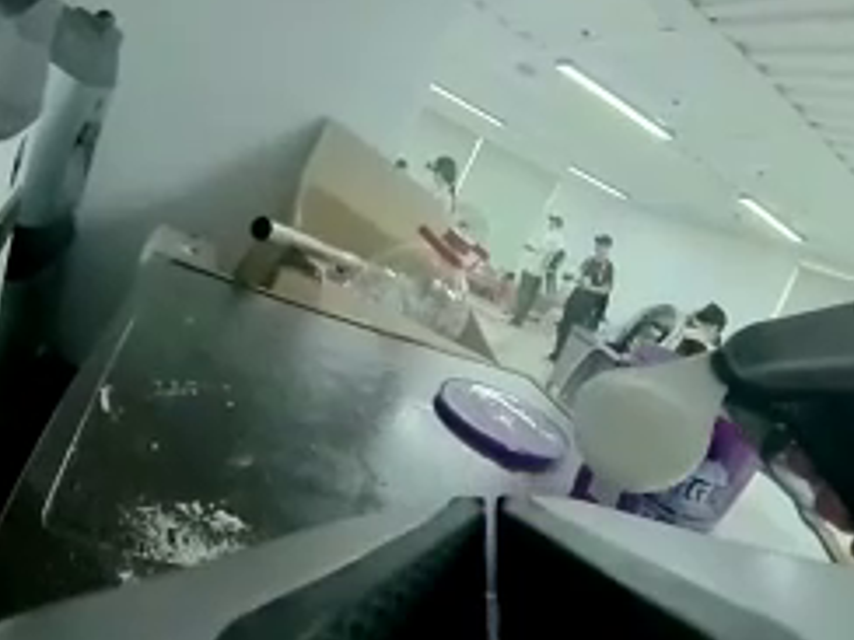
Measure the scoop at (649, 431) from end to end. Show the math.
Actual size ≈ 4.3 cm
Endpoints: (641, 368), (658, 493)
Apparent size = √((658 − 641)² + (493 − 368)²) = 126 px
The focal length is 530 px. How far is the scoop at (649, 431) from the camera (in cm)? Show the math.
Depth = focal length × actual size / apparent size = 530 × 4.3 / 126 = 18.1 cm
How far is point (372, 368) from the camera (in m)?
0.584
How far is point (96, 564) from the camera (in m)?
0.178
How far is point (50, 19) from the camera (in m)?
0.387
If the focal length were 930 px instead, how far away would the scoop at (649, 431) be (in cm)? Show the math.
Depth = focal length × actual size / apparent size = 930 × 4.3 / 126 = 31.7 cm
